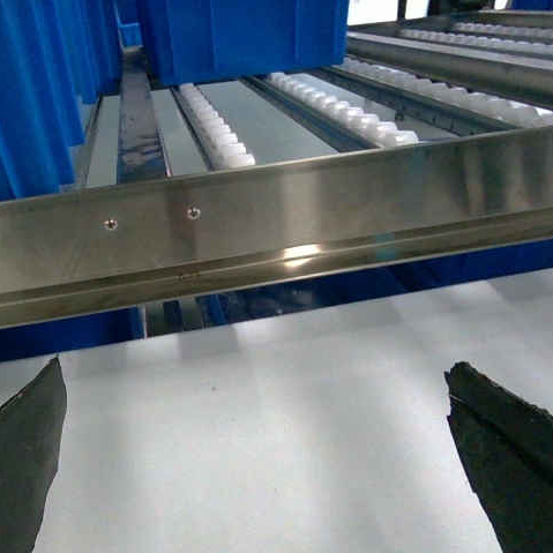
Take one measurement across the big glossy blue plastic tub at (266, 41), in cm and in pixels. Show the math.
Actual size: about 32.9 cm
Endpoints: (143, 41), (344, 41)
Size in the image = 344 - 143 = 201 px
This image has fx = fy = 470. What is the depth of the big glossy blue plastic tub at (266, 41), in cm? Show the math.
Depth = focal length * actual size / size in the image = 470 * 32.9 / 201 = 76.9 cm
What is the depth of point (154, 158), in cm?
34.1
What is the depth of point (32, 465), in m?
0.09
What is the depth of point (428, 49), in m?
0.71
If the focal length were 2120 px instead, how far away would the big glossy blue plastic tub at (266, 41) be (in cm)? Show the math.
Depth = focal length * actual size / size in the image = 2120 * 32.9 / 201 = 347.0 cm
